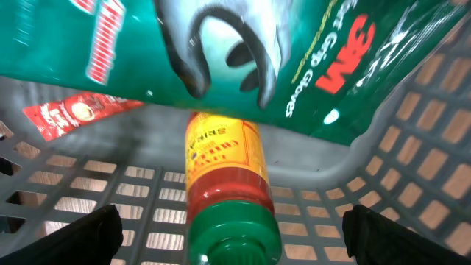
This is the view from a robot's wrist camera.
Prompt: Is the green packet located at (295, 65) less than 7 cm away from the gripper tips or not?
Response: No.

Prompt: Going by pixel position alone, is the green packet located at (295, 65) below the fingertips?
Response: No.

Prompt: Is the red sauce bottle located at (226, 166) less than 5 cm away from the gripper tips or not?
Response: Yes.

